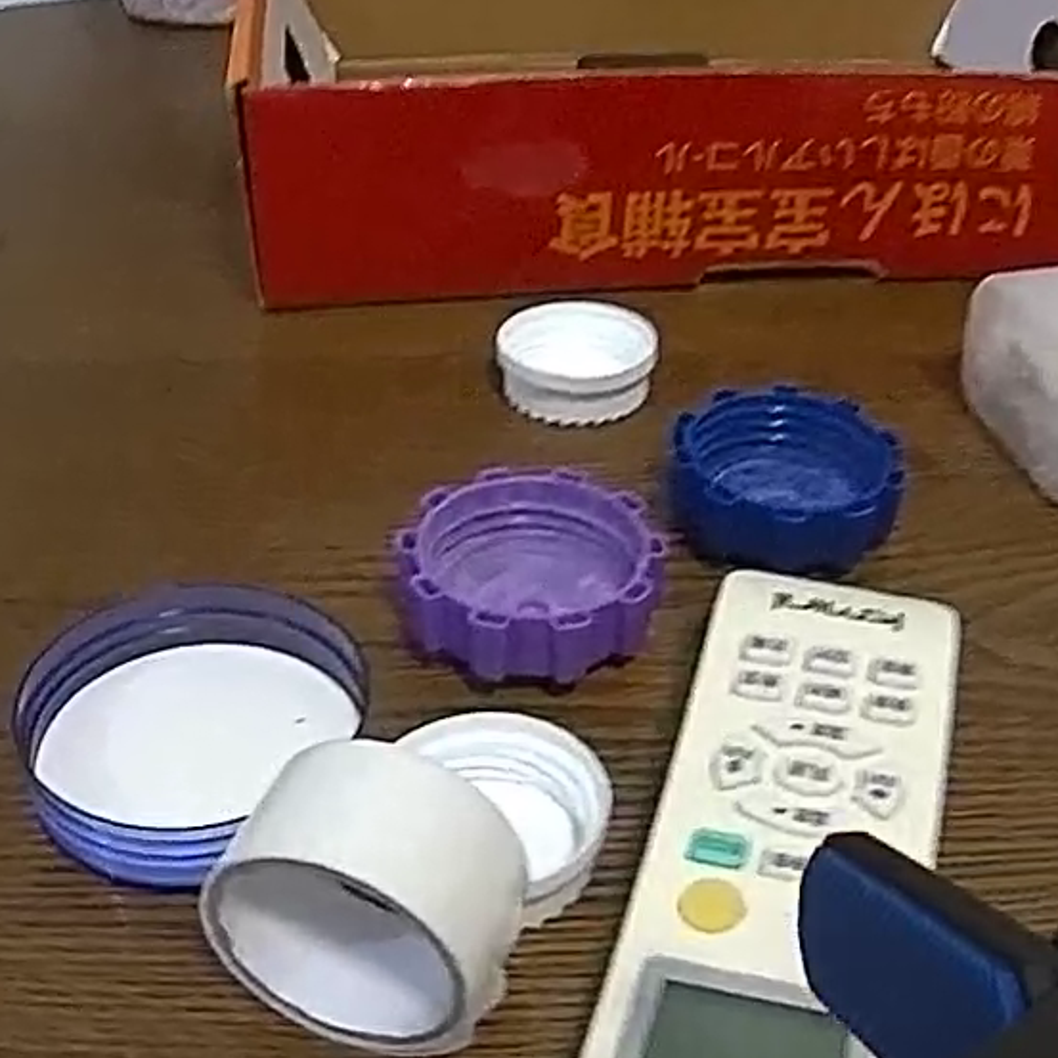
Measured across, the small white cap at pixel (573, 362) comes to 0.039 metres.
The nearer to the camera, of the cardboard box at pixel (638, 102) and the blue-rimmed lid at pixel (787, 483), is the blue-rimmed lid.
